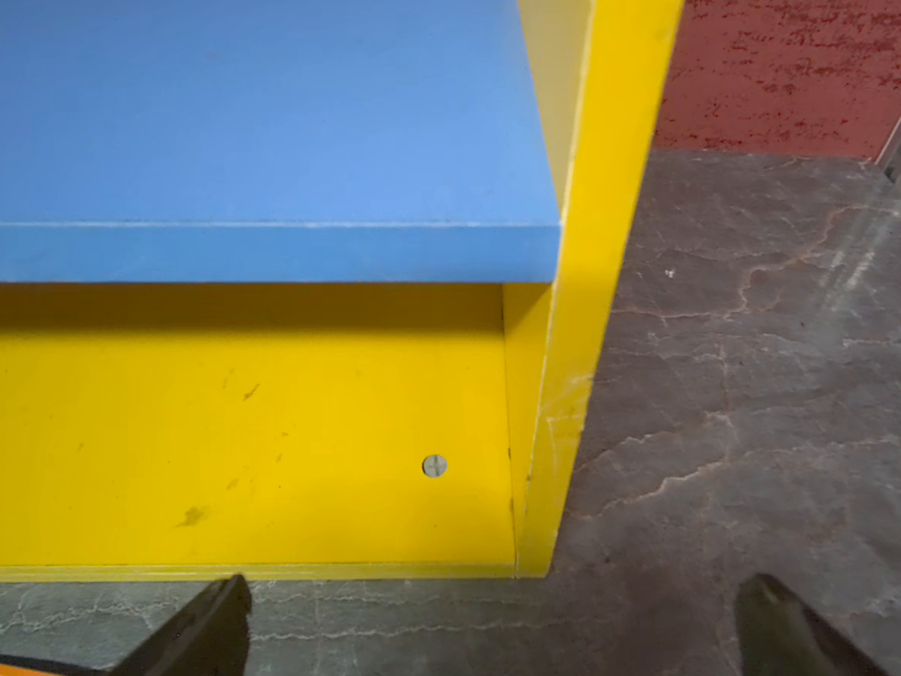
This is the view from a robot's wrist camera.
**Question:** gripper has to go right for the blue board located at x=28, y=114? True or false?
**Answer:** False

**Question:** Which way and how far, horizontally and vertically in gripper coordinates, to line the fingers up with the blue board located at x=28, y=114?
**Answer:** Move the gripper 10.6 cm left and 7.4 cm up.

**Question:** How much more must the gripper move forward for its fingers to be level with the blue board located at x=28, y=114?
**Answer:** The blue board located at x=28, y=114 is 6.1 cm ahead.

